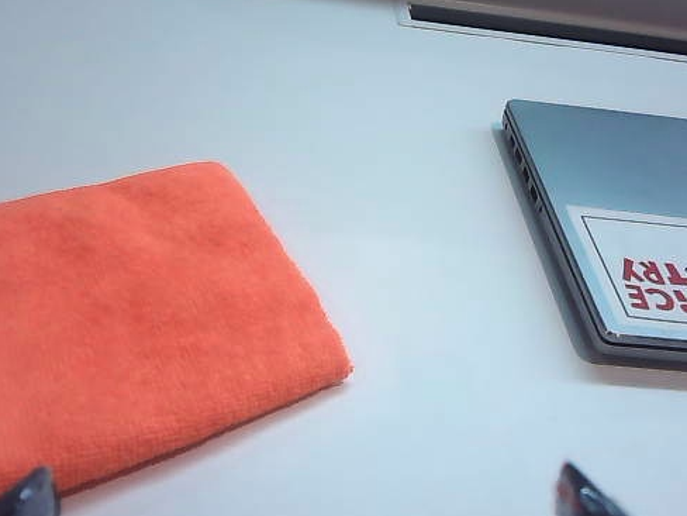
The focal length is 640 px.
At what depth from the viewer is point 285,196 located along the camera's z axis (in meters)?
0.360

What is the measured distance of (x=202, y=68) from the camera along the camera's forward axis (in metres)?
0.474

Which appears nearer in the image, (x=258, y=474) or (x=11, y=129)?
(x=258, y=474)

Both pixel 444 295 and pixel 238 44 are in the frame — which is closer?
pixel 444 295

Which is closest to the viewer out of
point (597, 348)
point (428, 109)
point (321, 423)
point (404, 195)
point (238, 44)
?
point (321, 423)

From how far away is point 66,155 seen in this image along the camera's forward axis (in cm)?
36.5

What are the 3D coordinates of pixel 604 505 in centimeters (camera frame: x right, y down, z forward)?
(3.5, 3.3, 8.7)

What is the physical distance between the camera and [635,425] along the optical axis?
0.265 m

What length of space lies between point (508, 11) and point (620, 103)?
215mm

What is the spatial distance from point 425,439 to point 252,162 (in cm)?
20.5

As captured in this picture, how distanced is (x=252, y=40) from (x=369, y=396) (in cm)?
36.6

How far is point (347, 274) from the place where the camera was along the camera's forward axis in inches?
12.44

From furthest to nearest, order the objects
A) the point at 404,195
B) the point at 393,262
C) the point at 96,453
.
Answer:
the point at 404,195 > the point at 393,262 > the point at 96,453

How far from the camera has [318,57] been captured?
1.700ft

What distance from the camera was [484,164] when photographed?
41.7 cm

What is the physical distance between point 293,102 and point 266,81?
3.7 cm

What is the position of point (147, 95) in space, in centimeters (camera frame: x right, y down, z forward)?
(-13.2, -10.9, 43.2)

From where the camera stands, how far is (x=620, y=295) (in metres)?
0.298

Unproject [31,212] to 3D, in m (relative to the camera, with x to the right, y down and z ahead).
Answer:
(-0.142, -0.021, 0.297)

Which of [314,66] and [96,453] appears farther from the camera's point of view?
[314,66]

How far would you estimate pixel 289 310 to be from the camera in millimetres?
271

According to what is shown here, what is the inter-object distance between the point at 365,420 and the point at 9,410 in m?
0.124

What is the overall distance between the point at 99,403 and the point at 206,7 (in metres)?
0.442
